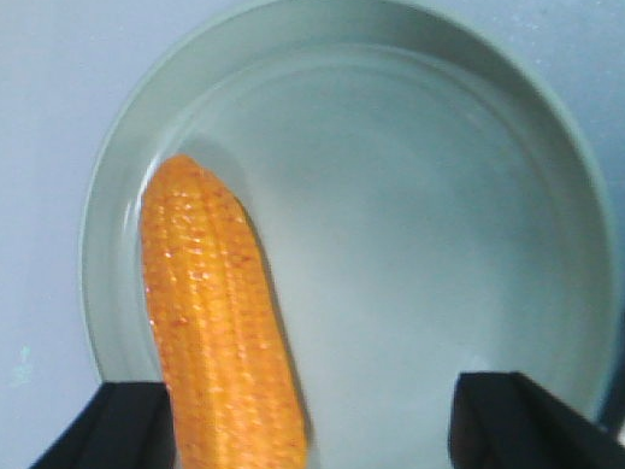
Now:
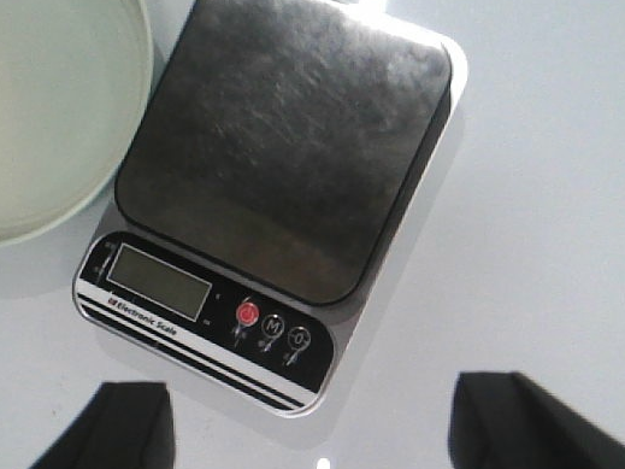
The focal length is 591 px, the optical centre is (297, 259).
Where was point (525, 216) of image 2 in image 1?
out of view
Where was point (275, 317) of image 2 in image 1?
out of view
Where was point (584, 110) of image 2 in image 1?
out of view
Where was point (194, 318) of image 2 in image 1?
out of view
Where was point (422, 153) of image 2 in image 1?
out of view
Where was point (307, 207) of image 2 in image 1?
out of view
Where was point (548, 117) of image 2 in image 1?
out of view
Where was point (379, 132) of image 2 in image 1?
out of view
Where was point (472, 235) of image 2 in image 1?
out of view
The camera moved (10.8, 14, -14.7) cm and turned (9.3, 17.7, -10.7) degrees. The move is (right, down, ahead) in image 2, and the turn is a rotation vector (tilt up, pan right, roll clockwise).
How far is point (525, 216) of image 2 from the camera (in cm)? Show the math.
In image 1: out of view, so can't triangulate
Depth ≈ 30.7 cm
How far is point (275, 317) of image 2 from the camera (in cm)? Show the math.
In image 1: out of view, so can't triangulate
Depth ≈ 29.4 cm
